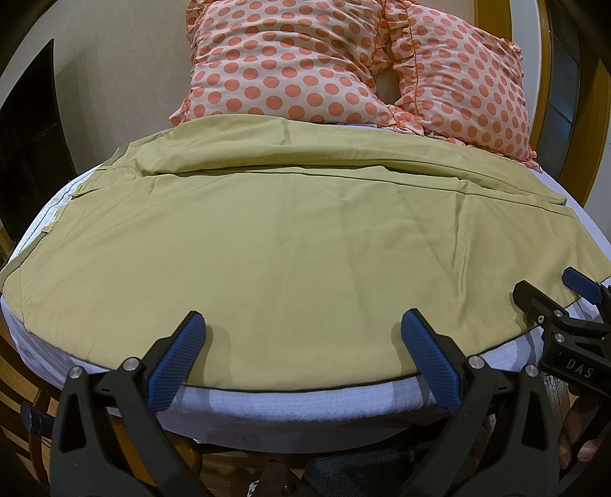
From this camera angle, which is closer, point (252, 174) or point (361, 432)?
point (361, 432)

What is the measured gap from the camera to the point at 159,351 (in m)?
0.071

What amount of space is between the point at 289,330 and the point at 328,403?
0.041 metres

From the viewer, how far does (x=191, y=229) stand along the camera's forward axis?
0.545 feet

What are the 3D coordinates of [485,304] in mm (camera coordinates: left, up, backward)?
(-115, -34, -113)

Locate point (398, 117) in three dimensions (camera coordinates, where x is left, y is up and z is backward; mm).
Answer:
(-198, 279, -407)

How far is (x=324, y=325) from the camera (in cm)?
11.2

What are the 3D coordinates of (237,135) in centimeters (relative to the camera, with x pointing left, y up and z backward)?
(10.1, 17.5, -31.8)

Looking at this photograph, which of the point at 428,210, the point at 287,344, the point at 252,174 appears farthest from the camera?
the point at 252,174

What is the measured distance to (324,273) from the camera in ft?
0.446

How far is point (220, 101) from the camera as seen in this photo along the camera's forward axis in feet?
1.125

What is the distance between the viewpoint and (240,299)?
0.123m

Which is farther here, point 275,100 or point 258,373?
point 275,100

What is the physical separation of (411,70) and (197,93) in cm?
46.2

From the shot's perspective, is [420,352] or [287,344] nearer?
[420,352]

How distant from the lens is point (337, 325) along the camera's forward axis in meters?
0.112

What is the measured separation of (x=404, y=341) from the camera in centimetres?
10.0

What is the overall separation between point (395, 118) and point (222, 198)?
411mm

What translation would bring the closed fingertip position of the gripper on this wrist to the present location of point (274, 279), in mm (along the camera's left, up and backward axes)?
(17, 18, -3)

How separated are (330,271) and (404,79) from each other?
1.758 ft

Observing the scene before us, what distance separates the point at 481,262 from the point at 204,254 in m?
0.200

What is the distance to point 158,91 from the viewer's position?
45.8cm

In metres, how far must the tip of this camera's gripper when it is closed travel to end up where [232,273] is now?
0.048

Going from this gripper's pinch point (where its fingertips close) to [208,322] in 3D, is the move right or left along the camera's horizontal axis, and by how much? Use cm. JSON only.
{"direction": "left", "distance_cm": 5.0}

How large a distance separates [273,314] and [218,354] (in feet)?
0.117

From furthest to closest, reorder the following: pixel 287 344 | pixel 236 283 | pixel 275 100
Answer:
pixel 275 100, pixel 236 283, pixel 287 344

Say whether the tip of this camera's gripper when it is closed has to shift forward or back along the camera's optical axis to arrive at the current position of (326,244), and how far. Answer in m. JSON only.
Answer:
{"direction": "forward", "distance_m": 0.023}
